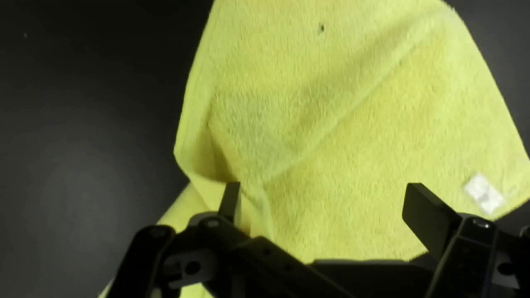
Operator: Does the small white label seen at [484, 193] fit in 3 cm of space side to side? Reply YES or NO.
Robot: YES
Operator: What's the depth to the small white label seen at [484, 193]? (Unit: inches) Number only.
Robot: 9.9
